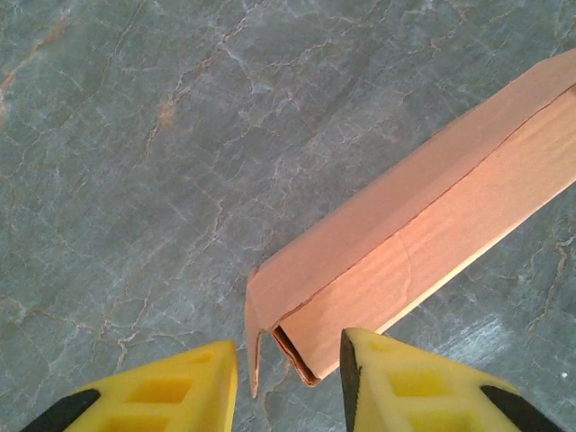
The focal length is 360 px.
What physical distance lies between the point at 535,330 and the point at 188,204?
0.238 meters

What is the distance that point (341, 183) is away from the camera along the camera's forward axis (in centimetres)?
23.5

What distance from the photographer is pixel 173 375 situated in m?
0.072

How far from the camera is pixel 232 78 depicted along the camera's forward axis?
24.3 cm

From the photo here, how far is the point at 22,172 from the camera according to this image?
0.766ft

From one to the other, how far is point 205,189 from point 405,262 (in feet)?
0.483

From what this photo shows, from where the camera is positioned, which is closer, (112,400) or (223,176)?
(112,400)

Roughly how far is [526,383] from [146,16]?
35.2cm

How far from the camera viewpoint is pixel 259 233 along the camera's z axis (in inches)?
9.07

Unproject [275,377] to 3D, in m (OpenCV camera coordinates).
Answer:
(-0.005, 0.100, 0.220)

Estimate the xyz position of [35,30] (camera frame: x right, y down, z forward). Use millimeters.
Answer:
(-174, -131, 246)

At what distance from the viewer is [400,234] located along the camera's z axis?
126 millimetres

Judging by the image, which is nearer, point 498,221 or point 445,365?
point 445,365

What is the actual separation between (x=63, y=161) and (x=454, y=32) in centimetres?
28.5

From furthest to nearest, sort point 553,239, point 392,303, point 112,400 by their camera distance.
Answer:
point 553,239
point 392,303
point 112,400

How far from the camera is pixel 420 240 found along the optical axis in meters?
0.127

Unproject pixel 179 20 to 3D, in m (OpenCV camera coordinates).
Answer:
(-0.074, -0.139, 0.248)

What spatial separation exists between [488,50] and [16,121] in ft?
1.084

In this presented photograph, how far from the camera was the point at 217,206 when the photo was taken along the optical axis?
23.2cm

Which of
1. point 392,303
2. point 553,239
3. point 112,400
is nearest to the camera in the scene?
point 112,400

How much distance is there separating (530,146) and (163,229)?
0.656 feet

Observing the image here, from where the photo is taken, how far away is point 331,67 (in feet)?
0.804

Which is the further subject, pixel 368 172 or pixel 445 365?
pixel 368 172
